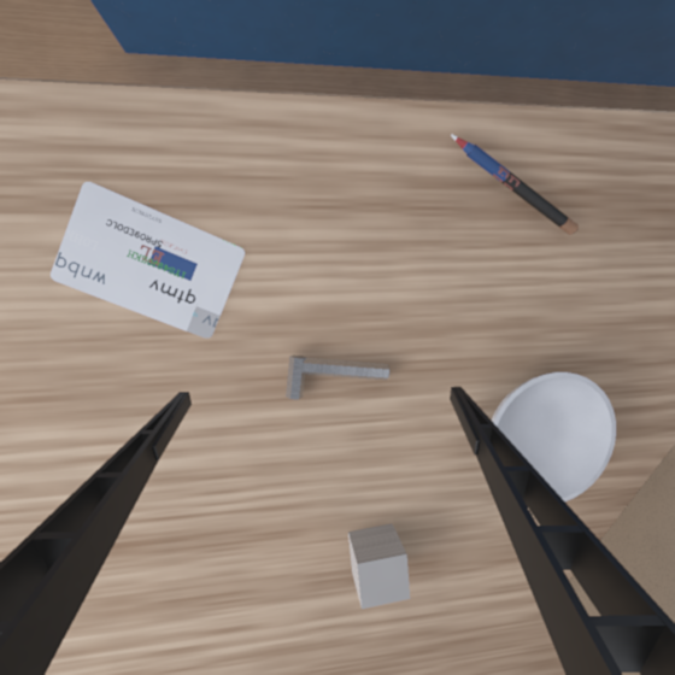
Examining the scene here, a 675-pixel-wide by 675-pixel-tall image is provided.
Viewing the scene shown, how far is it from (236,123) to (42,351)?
15.8 cm

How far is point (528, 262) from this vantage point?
0.797 feet

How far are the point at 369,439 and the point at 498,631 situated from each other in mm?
178

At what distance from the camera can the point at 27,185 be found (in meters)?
0.197

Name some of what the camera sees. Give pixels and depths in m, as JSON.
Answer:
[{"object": "hex key", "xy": [329, 369], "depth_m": 0.225}, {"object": "bowl", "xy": [561, 429], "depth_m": 0.259}, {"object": "block", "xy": [379, 565], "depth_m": 0.225}, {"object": "card", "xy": [146, 260], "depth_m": 0.210}, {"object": "pen", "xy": [517, 186], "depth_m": 0.228}]

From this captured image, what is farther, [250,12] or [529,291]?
[250,12]

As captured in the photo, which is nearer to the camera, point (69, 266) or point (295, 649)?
point (69, 266)

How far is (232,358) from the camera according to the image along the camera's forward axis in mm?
225

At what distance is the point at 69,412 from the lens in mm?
216

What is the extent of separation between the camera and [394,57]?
819 mm

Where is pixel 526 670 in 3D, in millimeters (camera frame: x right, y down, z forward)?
(139, 245, 290)

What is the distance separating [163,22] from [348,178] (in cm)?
73.8

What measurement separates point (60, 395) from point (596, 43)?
1.070 metres

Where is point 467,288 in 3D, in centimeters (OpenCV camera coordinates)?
(7.9, -3.0, 24.0)

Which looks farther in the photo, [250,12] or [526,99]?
[526,99]

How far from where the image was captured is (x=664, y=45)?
79.2cm

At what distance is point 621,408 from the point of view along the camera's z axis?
269 millimetres

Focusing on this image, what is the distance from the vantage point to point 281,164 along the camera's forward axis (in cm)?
21.3
